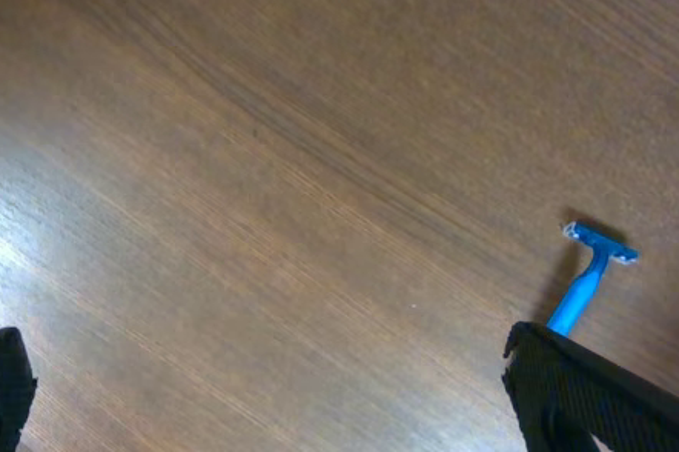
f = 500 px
sideways offset the blue razor located at 609,249 vs gripper
Give it in meters. Answer: 0.208 to the right
In the approach direction, what's the distance between the fingertips and the blue razor located at 609,249 (meters)? Number only. Answer: 0.186
